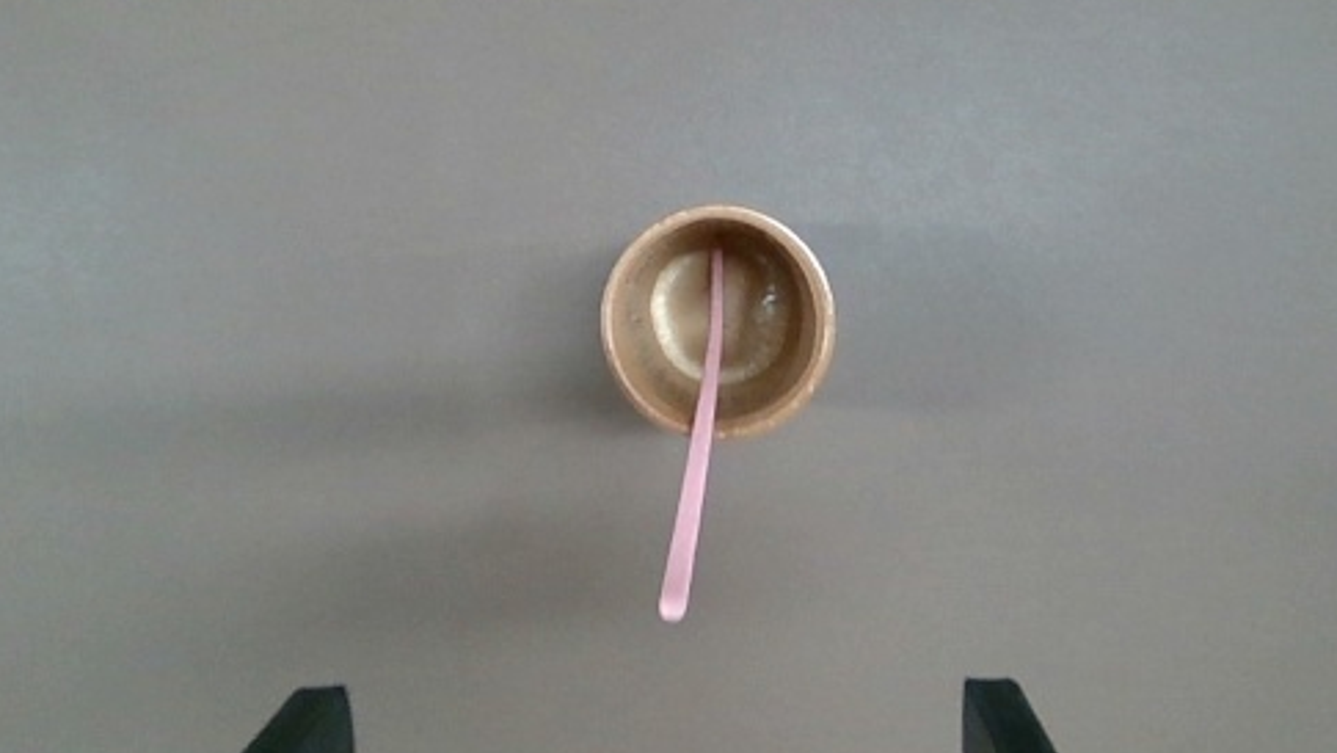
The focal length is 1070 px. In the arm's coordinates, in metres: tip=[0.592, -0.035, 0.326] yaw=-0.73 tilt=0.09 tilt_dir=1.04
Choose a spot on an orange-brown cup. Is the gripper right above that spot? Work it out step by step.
Orange-brown cup: at (781, 324)
Going straight down, the gripper lands at: (712, 425)
Error right in the picture ~ 0.032 m
Error up in the picture ~ 0.047 m
Picture right, in the arm's axes = (cos(yaw), sin(yaw)) = (cos(-0.73), sin(-0.73)) = (0.745, -0.667)
Picture up, in the arm's axes = (-sin(yaw), cos(yaw)) = (0.667, 0.745)
Move = error right * picture right + error up * picture up = 0.032 * (0.745, -0.667) + 0.047 * (0.667, 0.745) = (0.055, 0.014) m
Target = tip + move = (0.592, -0.035) + (0.055, 0.014) = (0.647, -0.021) m
Length of the move = sqrt(0.055**2 + 0.014**2) = 0.057 m
Lined up (within 0.02 m)? 0.057 >= 0.02, so no
